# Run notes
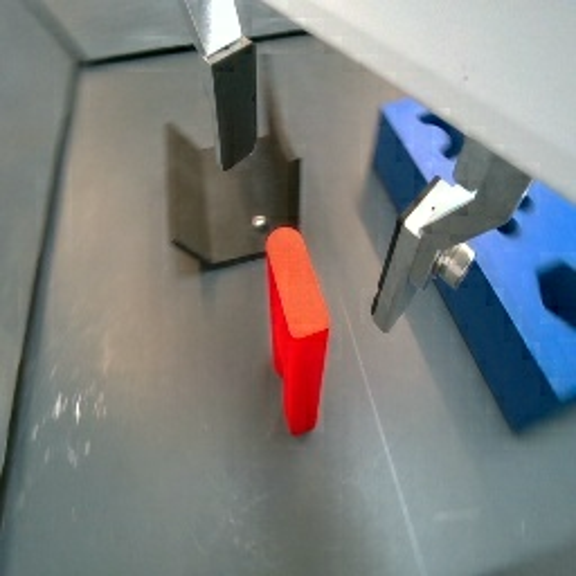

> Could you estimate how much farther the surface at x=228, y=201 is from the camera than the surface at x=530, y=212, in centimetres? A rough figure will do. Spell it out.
Seven centimetres.
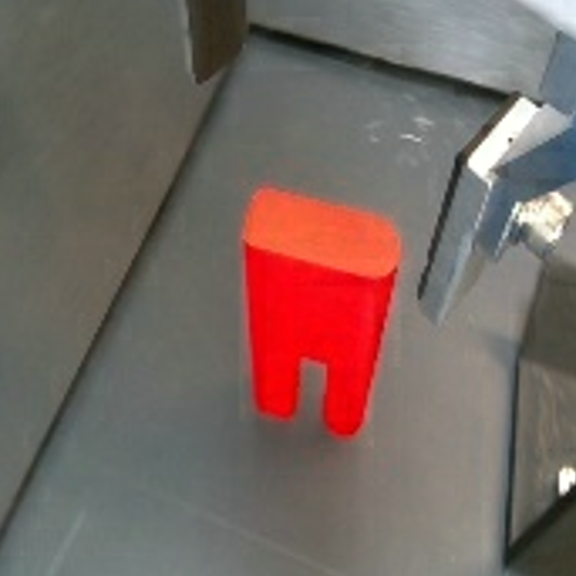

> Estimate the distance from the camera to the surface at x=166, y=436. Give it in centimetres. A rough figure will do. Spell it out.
Twenty-five centimetres.
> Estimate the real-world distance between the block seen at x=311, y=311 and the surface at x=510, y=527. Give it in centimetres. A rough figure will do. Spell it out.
Twelve centimetres.
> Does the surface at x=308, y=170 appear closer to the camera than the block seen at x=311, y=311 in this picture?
No.
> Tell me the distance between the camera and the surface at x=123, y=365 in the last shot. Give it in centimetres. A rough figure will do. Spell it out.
Twenty-seven centimetres.
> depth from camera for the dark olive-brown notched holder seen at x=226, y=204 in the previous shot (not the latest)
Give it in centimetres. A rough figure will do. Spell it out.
Thirty-three centimetres.
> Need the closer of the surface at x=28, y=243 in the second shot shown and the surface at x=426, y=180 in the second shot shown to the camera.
The surface at x=28, y=243 in the second shot shown.
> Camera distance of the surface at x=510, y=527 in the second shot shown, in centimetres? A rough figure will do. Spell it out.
Twenty-three centimetres.
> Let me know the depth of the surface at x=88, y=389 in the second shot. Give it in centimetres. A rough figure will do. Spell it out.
Twenty-six centimetres.
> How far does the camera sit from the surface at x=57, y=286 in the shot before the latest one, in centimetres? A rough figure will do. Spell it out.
Thirty centimetres.
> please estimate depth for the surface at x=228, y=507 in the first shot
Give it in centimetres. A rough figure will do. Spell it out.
Twenty-two centimetres.
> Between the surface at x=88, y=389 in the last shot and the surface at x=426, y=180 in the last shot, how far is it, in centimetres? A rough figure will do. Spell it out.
Twenty-one centimetres.
